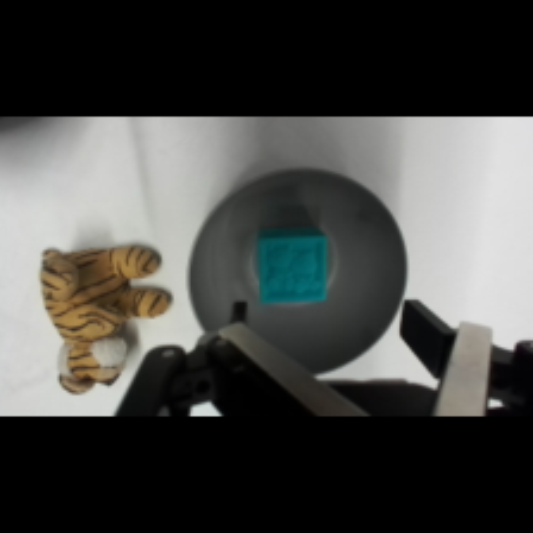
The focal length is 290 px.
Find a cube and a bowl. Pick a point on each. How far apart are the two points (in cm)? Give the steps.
Cube: pixel (293, 267), depth ≈ 23.0 cm
Bowl: pixel (370, 255), depth ≈ 25.6 cm
Offset in the image plane ≈ 7.1 cm
Depth offset = 25.6 − 23.0 = 2.6 cm
Straight-line distance = √(offset in the image plane² + depth offset²) = √(7.1² + 2.6²) = 7.6 cm
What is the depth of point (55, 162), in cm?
25.2
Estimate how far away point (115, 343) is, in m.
0.26
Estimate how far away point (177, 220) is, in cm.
27.0
